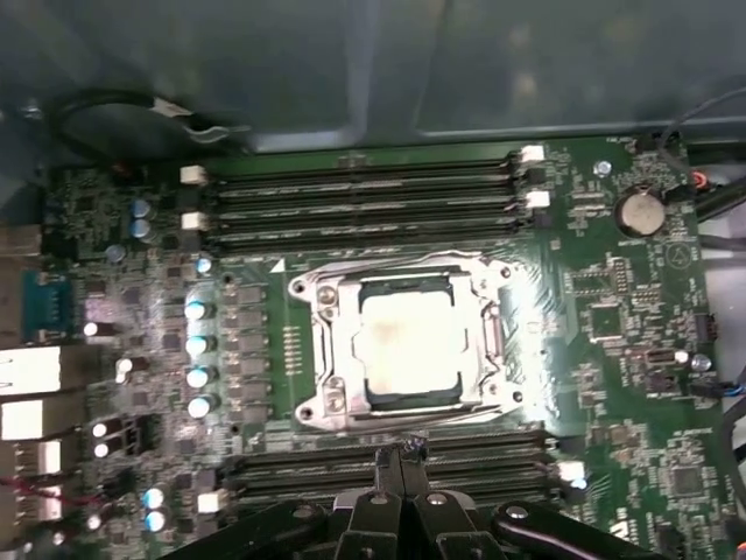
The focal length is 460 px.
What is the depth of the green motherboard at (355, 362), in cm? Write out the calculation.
Actual span ≈ 27.9 cm
Opposite edges: (104, 375), (711, 344)
Span in the image = √((711 - 104)² + (375 - 344)²) = 608 px
Depth = focal length · actual span / span in the image = 460 · 27.9 / 608 = 21.1 cm
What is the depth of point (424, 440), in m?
0.204
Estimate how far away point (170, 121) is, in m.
0.181
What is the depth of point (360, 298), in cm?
20.5
